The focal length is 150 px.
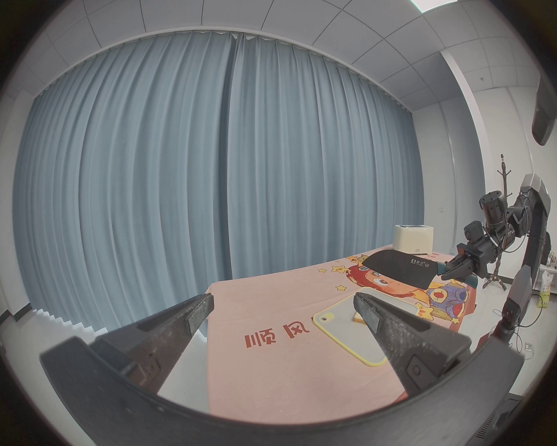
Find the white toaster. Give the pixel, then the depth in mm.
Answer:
(413, 239), 670 mm

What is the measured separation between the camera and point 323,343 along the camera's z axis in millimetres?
254

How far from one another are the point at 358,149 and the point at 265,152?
1.020m

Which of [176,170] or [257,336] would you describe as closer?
[257,336]

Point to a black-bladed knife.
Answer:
[406, 267]

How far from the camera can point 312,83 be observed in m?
1.177

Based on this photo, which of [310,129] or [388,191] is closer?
[310,129]

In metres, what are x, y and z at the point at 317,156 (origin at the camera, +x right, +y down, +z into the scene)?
(0.342, -0.567, 1.233)

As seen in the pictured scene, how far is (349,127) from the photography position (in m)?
1.350

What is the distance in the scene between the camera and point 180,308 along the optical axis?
0.065 metres

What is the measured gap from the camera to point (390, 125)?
163.2 cm

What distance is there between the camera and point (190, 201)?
2.931ft

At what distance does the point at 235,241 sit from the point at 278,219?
14.08 inches

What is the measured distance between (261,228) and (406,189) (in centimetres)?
219.0

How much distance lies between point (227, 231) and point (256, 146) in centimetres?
63.7

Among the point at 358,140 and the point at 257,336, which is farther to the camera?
the point at 358,140

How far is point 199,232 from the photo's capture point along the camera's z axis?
3.046 ft

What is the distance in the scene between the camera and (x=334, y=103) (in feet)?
4.147

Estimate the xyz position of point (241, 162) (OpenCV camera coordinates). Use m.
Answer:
(-0.260, -0.414, 1.015)
